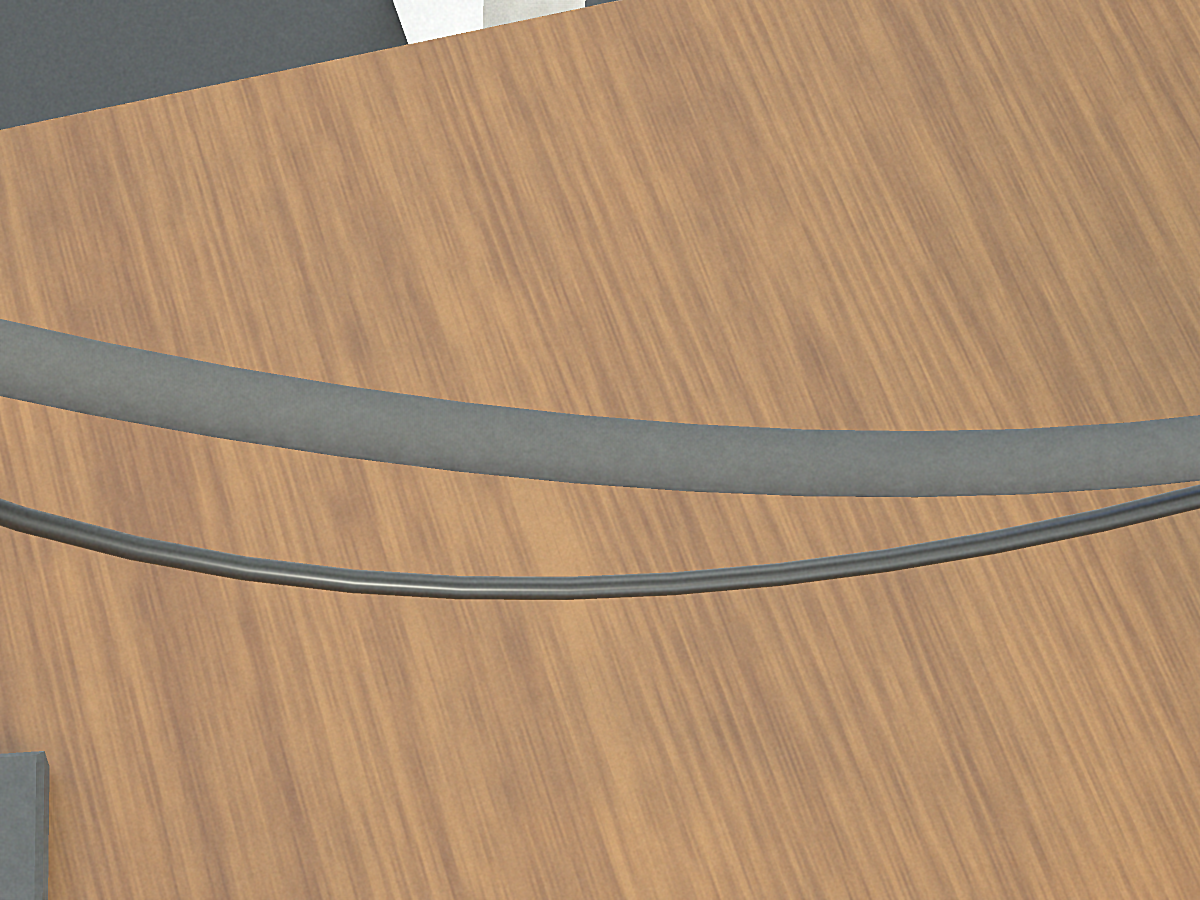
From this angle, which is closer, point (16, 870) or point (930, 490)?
point (930, 490)

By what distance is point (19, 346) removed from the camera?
0.451 m

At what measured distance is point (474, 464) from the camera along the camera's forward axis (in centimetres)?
49.1

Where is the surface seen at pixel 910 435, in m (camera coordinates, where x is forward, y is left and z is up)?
(0.517, -0.062, 0.003)

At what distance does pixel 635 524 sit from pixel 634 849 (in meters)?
0.106

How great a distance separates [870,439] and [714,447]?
0.108ft

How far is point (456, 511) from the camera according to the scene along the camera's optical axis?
0.795 meters

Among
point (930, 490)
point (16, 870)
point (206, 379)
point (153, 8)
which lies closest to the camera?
point (206, 379)

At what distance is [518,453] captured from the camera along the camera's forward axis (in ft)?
1.614

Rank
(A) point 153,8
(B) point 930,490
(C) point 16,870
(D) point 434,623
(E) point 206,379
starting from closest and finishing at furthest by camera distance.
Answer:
1. (E) point 206,379
2. (B) point 930,490
3. (C) point 16,870
4. (D) point 434,623
5. (A) point 153,8

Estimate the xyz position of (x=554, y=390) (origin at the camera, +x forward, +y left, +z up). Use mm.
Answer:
(819, 14, 19)

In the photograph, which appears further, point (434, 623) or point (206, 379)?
point (434, 623)

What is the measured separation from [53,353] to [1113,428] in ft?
0.691

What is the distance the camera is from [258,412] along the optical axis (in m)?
0.472

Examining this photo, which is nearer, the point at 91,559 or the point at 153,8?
the point at 91,559

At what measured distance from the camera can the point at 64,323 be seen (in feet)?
2.697

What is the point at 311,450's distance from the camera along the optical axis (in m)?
0.482

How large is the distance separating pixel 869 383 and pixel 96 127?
0.885ft

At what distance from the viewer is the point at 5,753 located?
2.401 feet

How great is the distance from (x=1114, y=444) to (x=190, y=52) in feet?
4.708

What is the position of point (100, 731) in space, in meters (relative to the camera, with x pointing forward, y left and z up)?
(0.751, 0.145, -0.082)

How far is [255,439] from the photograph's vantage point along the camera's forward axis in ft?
1.559

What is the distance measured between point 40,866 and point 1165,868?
0.319m
